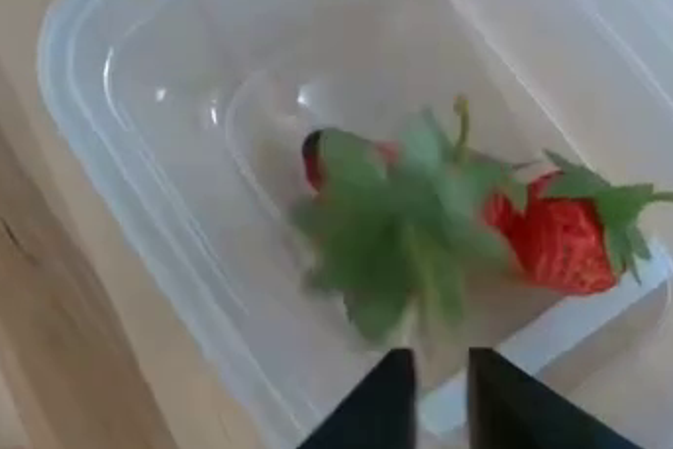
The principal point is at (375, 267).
Prompt: Locate the tupperware relative to the gripper fingertips. Express the answer as x, y, z in inches on the camera axes x right, y down, z forward.
Response: (-2.0, -3.6, 3.3)

